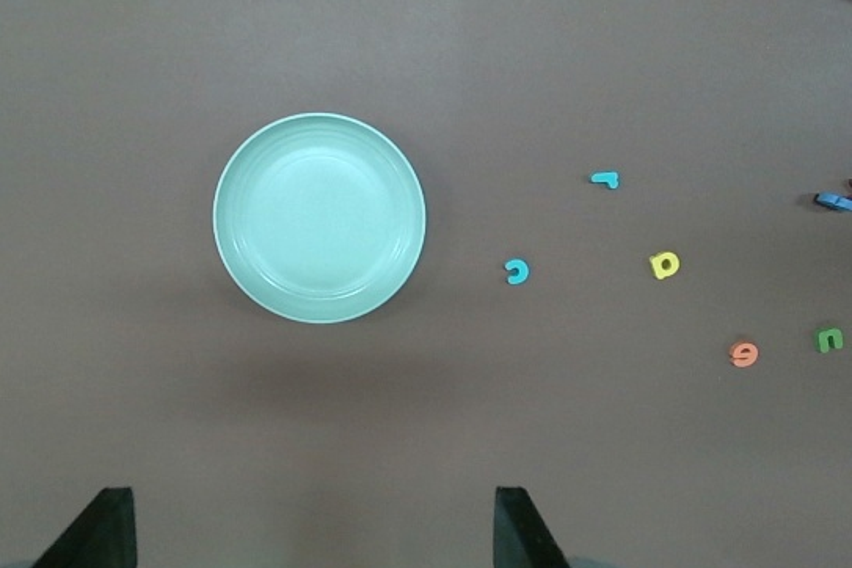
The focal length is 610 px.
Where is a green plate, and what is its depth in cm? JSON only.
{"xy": [317, 218], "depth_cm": 58.6}
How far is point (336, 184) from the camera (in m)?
0.579
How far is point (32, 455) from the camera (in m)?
0.645
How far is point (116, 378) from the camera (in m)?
0.627
